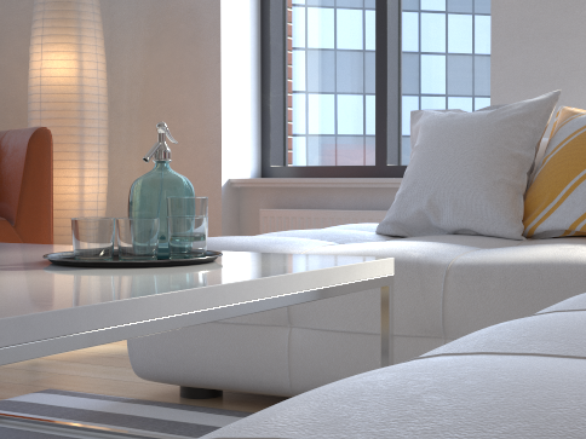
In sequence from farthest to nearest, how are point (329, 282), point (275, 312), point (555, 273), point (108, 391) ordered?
1. point (108, 391)
2. point (275, 312)
3. point (555, 273)
4. point (329, 282)

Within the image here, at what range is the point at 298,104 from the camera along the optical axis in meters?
5.27

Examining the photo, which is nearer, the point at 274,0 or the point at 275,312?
the point at 275,312

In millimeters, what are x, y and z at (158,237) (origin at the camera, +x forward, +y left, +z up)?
(1924, 240, -32)

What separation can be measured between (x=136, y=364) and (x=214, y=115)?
7.31ft

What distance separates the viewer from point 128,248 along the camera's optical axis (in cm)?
190

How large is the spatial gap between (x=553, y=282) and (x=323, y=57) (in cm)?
305

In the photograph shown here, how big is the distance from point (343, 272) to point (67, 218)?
302 cm

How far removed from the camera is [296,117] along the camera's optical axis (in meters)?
5.29

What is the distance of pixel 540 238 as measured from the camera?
2981 millimetres

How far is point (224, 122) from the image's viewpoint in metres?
4.97

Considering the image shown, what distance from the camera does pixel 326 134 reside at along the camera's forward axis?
17.1 ft

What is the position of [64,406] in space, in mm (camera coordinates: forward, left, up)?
(2792, 586, -482)

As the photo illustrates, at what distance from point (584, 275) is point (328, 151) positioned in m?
2.97

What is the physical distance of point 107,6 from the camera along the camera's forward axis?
5.25 m

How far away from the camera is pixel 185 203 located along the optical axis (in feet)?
6.43

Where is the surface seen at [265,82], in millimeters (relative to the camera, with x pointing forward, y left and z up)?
(5218, 131, 664)

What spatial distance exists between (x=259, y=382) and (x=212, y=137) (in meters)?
2.41

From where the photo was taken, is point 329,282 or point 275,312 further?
point 275,312

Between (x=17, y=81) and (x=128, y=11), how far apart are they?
0.62 meters

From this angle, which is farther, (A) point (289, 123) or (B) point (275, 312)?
(A) point (289, 123)

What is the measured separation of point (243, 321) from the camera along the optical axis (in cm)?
272

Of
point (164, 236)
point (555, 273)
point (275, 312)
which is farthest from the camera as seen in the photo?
point (275, 312)
